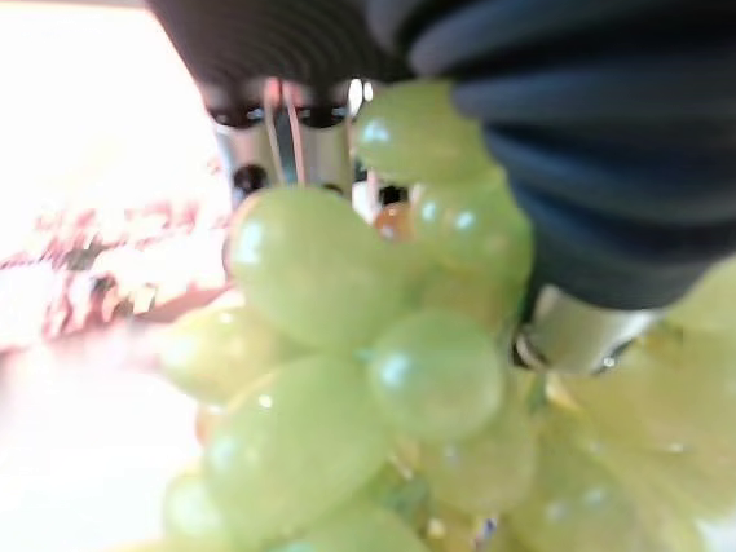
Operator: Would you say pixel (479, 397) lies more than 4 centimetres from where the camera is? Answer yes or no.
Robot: Yes
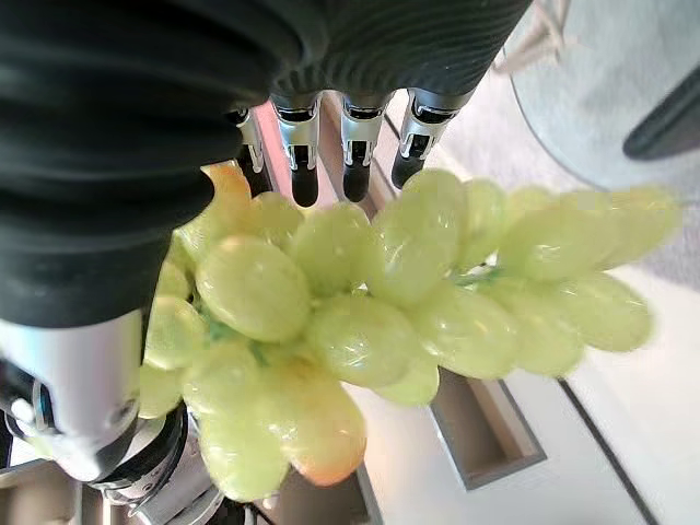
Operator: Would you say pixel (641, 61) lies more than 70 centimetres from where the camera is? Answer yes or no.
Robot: No
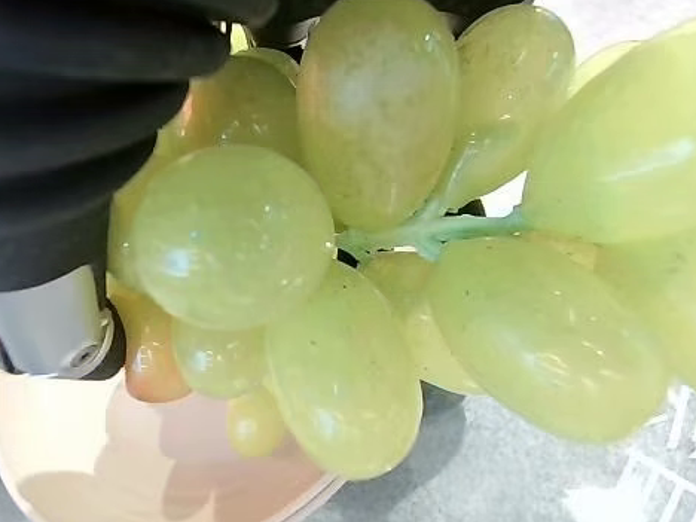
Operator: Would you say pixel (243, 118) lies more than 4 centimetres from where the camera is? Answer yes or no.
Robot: Yes
